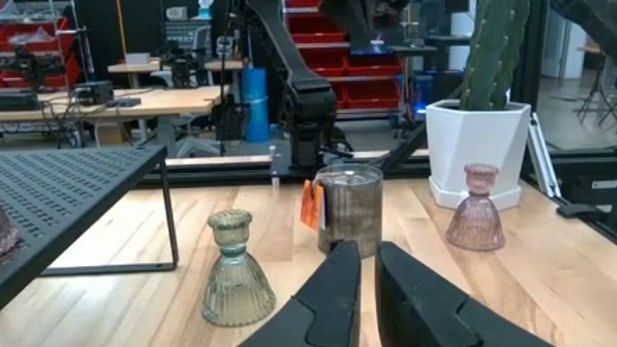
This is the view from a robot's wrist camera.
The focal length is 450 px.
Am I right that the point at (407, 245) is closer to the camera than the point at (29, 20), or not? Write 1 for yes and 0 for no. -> 1
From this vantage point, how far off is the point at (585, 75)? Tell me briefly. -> 390.4cm.
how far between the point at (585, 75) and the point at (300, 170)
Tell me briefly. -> Around 409.2cm.
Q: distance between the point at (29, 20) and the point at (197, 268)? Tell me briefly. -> Close to 451.7cm.
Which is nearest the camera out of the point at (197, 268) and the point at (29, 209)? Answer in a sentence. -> Pretty sure it's the point at (29, 209).
